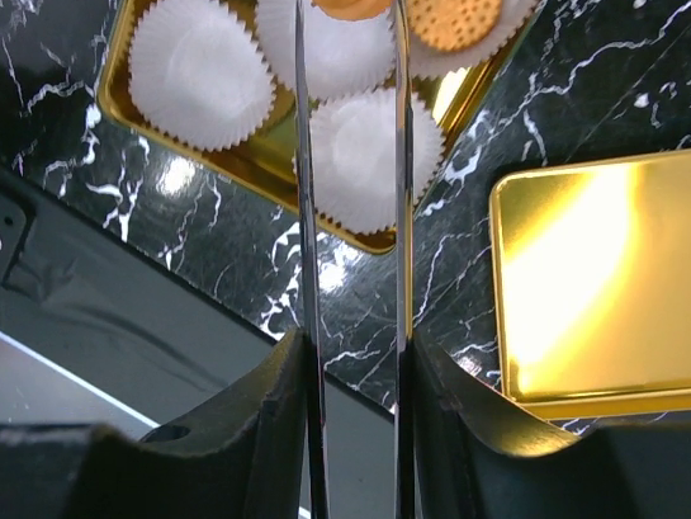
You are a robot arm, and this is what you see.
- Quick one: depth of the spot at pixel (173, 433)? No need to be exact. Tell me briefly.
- Close to 75 millimetres.
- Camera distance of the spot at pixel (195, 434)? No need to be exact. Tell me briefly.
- Estimated at 74 millimetres.
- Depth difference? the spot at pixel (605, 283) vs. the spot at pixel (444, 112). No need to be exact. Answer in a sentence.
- It's 41 millimetres farther away.
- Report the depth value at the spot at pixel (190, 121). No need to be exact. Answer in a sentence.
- It's roughly 274 millimetres from the lens.
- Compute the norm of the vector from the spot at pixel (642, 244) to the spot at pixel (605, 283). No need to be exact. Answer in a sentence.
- They're about 32 millimetres apart.
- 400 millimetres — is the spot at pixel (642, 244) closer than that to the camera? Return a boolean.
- true
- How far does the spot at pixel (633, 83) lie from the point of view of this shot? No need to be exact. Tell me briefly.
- Looks like 262 millimetres.
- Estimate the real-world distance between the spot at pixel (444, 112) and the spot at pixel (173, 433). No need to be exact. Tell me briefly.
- roughly 230 millimetres
